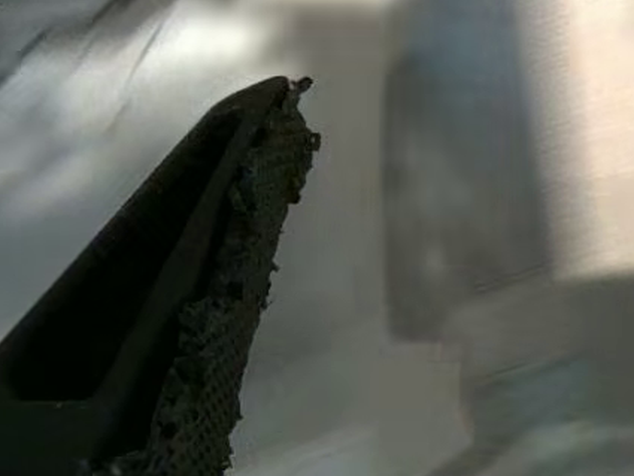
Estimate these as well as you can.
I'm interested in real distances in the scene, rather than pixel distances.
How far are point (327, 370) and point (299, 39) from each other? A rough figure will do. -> Best guess: 6 cm.
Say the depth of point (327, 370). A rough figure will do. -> Roughly 19 cm from the viewpoint.
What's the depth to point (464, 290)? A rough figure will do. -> It's 19 cm away.
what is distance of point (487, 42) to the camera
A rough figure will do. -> Estimated at 17 cm.
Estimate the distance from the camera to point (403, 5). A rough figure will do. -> About 17 cm from the camera.
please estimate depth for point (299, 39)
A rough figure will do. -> I'd estimate 17 cm.
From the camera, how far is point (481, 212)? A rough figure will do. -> Approximately 18 cm.
